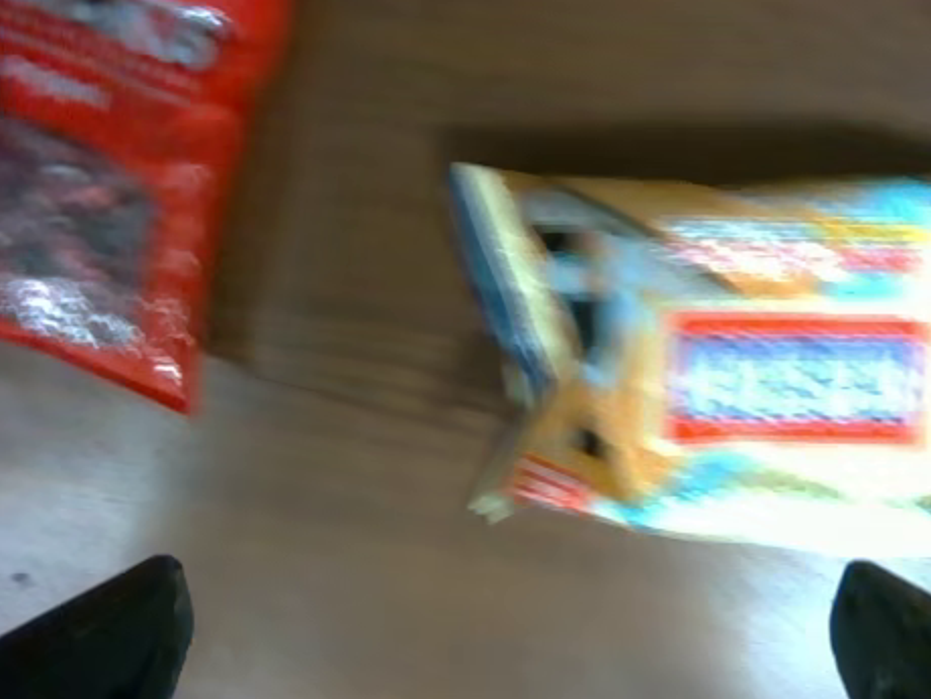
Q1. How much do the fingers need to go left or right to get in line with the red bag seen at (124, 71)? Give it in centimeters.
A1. left by 12.7

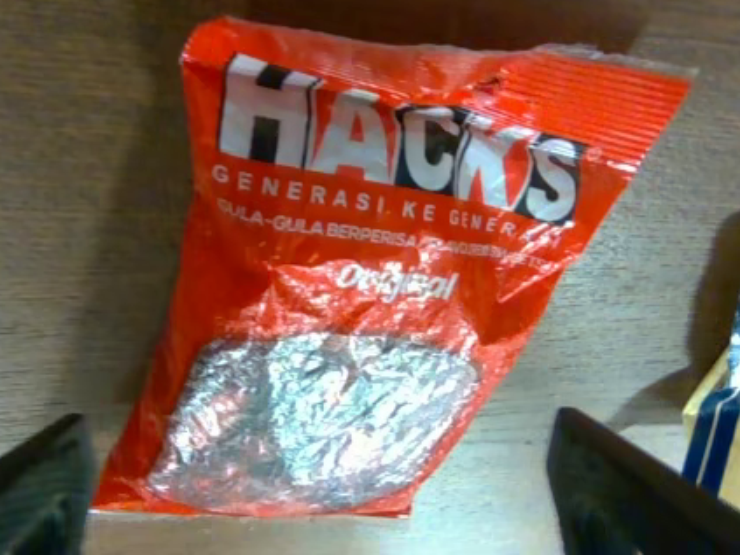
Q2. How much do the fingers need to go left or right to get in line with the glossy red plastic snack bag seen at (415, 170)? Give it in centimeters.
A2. right by 1.9

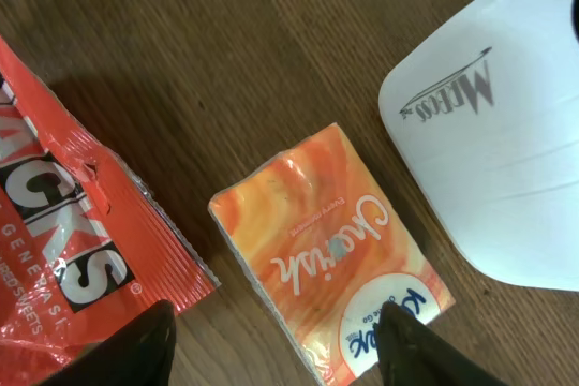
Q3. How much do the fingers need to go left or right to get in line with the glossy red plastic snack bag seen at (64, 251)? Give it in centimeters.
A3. left by 6.6

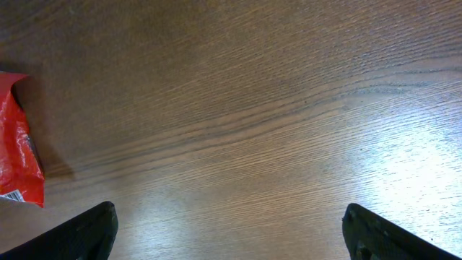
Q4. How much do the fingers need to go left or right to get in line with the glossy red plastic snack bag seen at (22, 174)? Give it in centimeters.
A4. left by 24.7

